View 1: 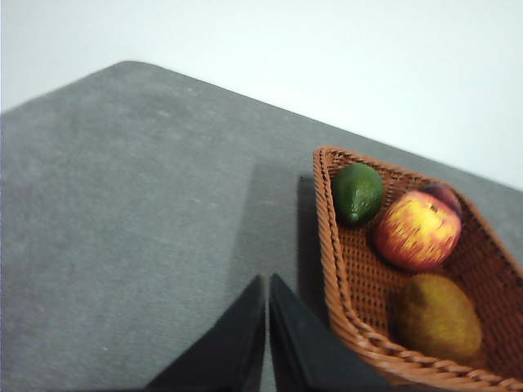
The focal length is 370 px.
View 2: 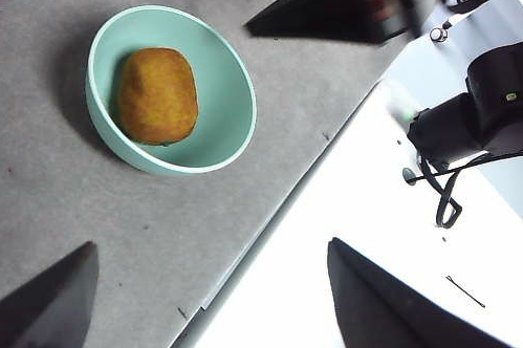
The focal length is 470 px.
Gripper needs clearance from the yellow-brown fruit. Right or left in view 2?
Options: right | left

right

